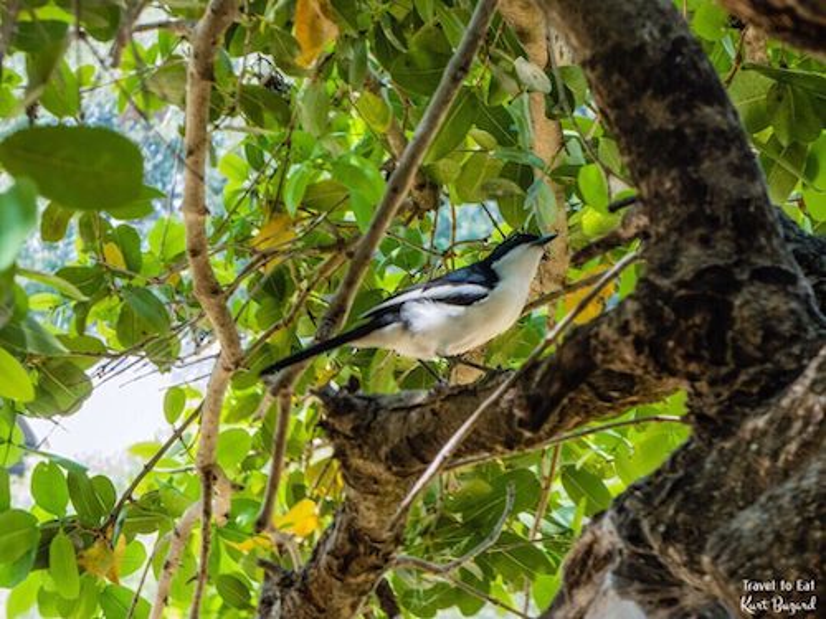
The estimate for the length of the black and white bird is 19 cm.
